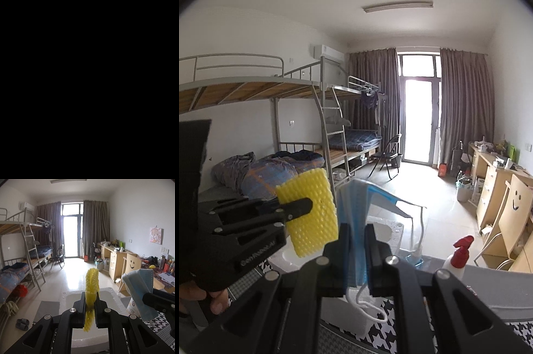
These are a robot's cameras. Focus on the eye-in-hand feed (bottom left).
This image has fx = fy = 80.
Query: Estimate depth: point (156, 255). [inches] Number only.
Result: 43.8
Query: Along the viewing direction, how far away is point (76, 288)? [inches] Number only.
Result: 69.3
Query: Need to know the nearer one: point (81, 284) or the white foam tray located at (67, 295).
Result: white foam tray located at (67, 295)
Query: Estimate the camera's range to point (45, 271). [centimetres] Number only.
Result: 246.4
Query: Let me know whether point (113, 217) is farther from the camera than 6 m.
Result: no
